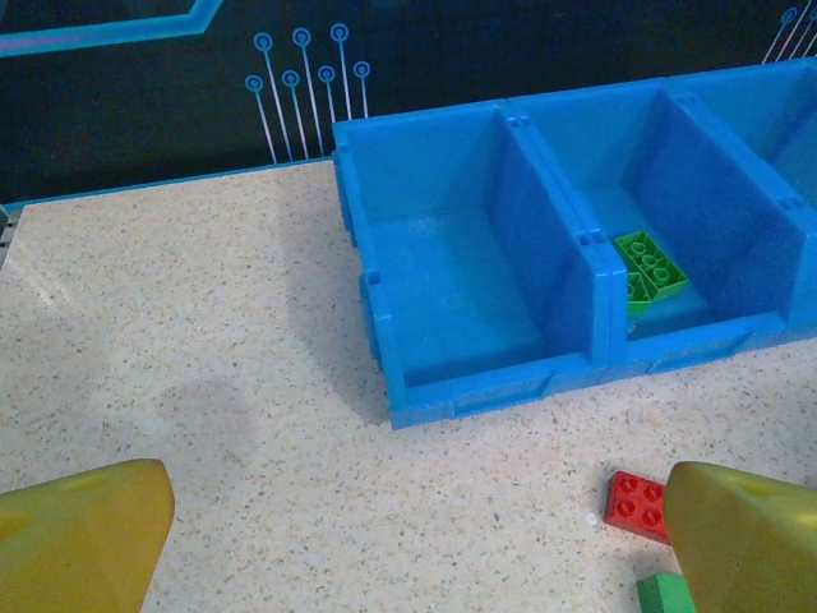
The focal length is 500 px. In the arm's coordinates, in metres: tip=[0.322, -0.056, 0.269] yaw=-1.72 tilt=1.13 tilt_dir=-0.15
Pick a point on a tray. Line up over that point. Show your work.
Tray: pixel (472, 383)
Where the gripper would land: below the picture
Offset right in the picture ≈ 0.039 m
Offset up in the picture ≈ 0.132 m
Picture right, in the arm's axes = (cos(yaw), sin(yaw)) = (cos(-1.72), sin(-1.72)) = (-0.149, -0.989)
Picture up, in the arm's axes = (-sin(yaw), cos(yaw)) = (0.989, -0.149)
Move = offset right · picture right + offset up · picture up = 0.039 · (-0.149, -0.989) + 0.132 · (0.989, -0.149) = (0.125, -0.058) m
New position = tip + move = (0.322, -0.056) + (0.125, -0.058) = (0.447, -0.114) m
Distance to move = √(0.125² + (-0.058)²) = 0.138 m
Lined up already (within 0.02 m)? 0.138 ≥ 0.02, so no
